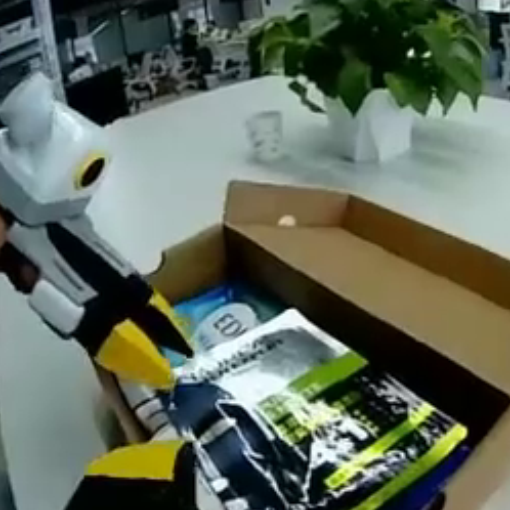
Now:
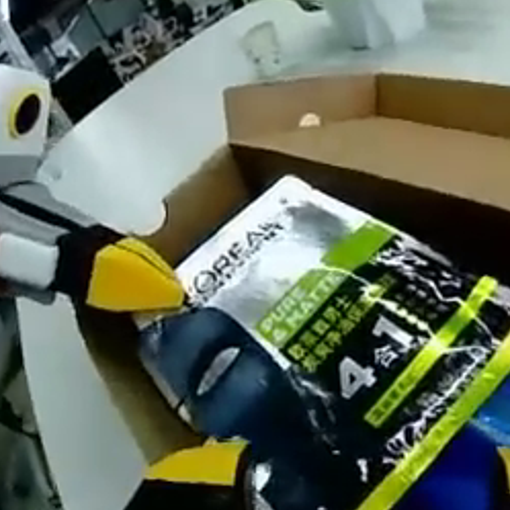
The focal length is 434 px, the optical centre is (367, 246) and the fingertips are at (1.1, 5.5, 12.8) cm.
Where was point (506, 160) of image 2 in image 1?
[425, 291]
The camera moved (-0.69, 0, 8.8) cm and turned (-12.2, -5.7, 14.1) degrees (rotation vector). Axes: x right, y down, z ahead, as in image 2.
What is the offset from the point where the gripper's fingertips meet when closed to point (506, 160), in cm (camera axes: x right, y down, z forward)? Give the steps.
Match in image 1: (425, 291)
Lens distortion: too large to triangulate
Depth by eye ≈ 25.0 cm
Right of the camera ≈ 8.4 cm
Down from the camera ≈ -5.2 cm
Offset = (right, down, depth) − fingertips = (8.4, -5.2, 25.0) − (1.1, 5.5, 12.8) = (7.3, -10.7, 12.2) cm
If I closed now, would that point be between the fingertips? no
